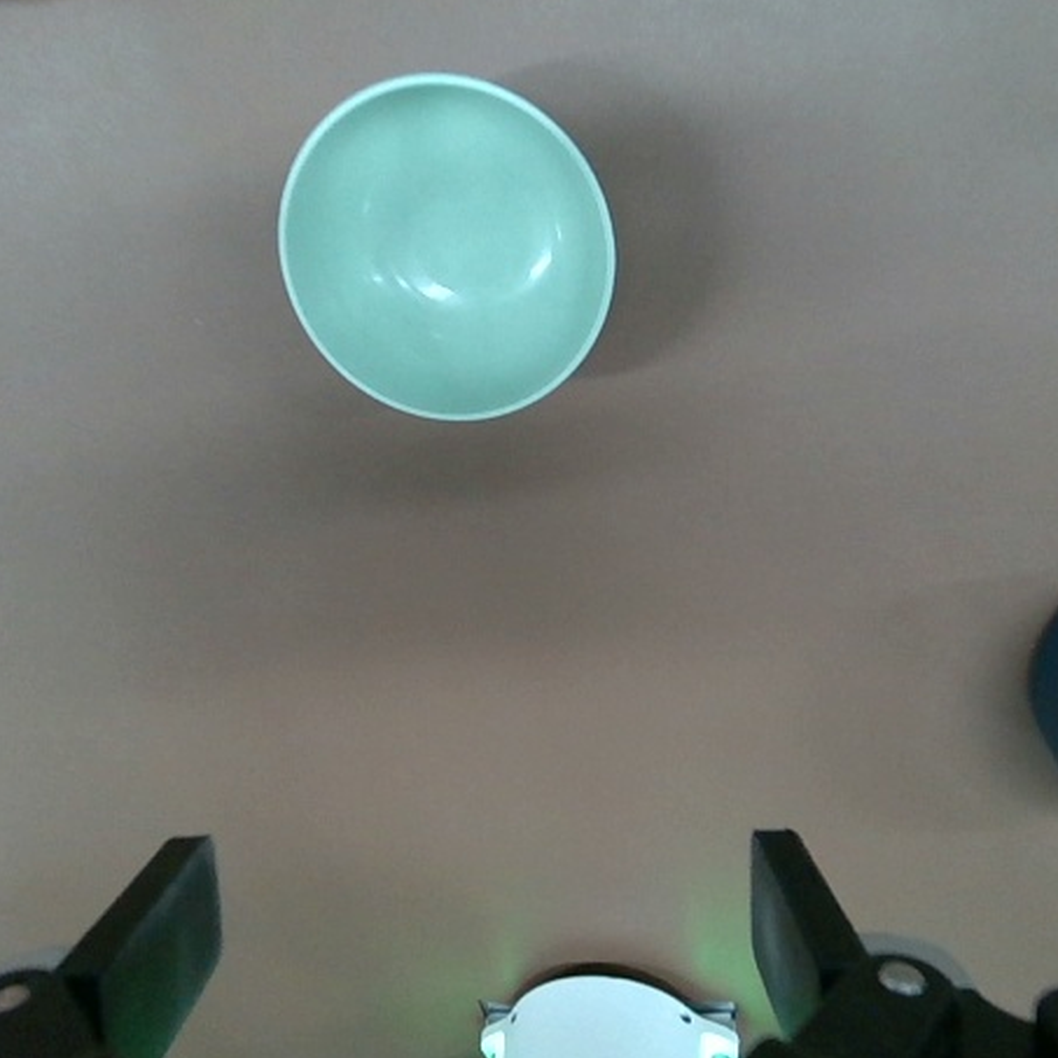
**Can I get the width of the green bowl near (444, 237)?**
~134 mm.

